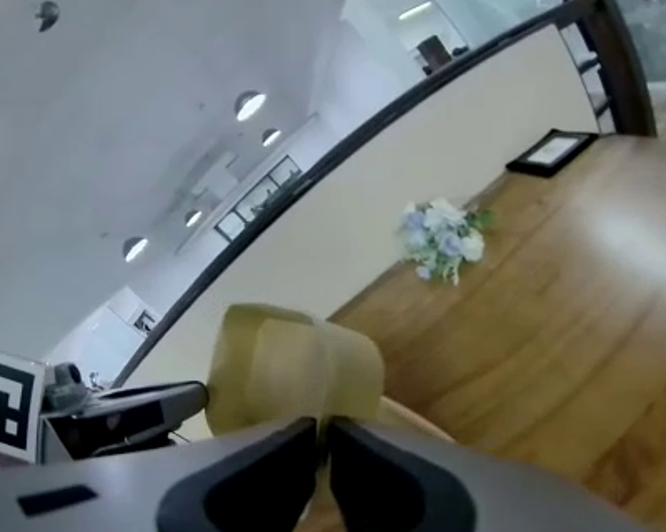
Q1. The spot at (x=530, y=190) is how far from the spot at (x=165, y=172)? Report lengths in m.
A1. 5.41 m

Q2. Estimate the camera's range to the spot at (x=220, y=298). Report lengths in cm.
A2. 56 cm

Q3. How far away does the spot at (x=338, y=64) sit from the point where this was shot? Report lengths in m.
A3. 3.24 m

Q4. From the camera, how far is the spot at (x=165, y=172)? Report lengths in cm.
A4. 415 cm

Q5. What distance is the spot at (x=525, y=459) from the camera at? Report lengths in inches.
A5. 6 in

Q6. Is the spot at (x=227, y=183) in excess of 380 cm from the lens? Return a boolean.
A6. true

